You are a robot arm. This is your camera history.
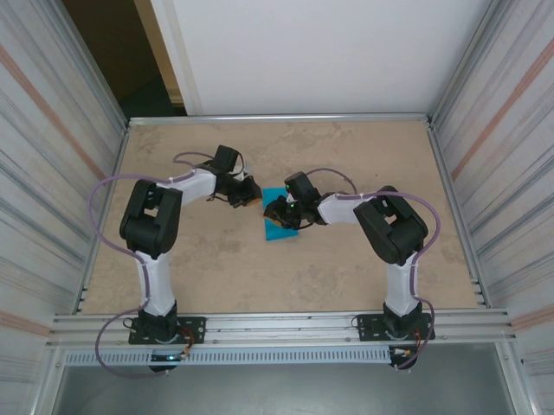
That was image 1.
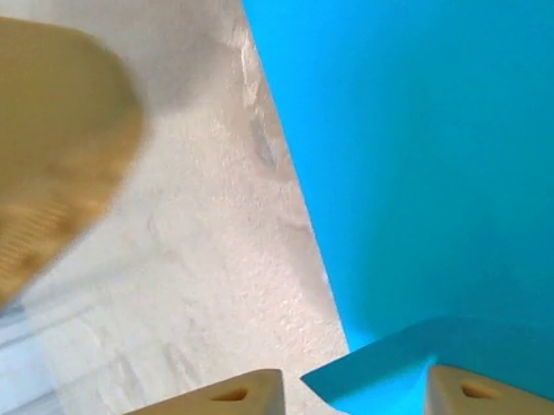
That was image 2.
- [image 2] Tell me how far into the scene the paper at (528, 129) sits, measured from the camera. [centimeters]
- From the lens, the paper at (528, 129) is about 6.4 centimeters away.
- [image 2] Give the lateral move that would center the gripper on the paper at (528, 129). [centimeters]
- The side offset from the fingertips to the paper at (528, 129) works out to 2.1 centimeters to the right.
